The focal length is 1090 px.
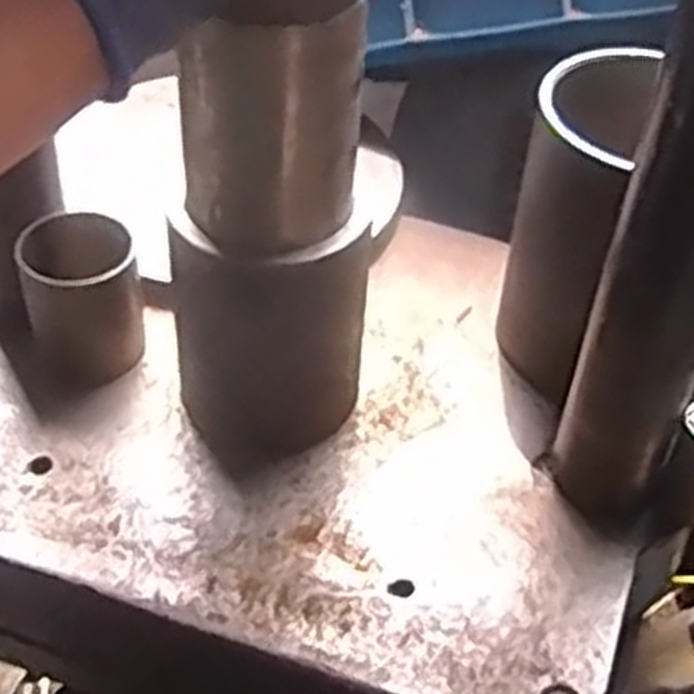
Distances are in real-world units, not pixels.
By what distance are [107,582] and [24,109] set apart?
28.9 centimetres

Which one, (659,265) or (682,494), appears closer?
(659,265)

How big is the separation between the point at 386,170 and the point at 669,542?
36.6 cm

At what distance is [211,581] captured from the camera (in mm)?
601

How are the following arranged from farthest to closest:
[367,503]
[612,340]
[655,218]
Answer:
[367,503]
[612,340]
[655,218]

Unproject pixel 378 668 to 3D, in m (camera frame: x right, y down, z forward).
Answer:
(0.016, 0.168, 0.569)

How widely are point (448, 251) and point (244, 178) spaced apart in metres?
0.297

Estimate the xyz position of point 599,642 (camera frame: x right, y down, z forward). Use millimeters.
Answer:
(136, 160, 582)

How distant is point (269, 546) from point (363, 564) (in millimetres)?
54

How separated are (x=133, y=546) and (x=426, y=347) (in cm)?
23.9

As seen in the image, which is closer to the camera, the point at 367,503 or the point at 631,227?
the point at 631,227

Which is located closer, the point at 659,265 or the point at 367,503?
the point at 659,265

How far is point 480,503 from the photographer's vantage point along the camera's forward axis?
25.46 inches

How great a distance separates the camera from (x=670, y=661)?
68.0 centimetres

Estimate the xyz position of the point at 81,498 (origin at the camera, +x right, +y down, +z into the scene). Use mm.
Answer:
(-152, 87, 635)

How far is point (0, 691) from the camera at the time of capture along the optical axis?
102.2cm

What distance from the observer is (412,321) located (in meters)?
0.757

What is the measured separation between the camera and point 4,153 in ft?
1.350

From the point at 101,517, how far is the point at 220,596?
3.43 inches

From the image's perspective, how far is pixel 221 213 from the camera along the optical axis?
0.562 m

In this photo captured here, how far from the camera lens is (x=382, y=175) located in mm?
839

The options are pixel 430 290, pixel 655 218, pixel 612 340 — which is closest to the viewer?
pixel 655 218

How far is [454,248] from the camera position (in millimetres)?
819
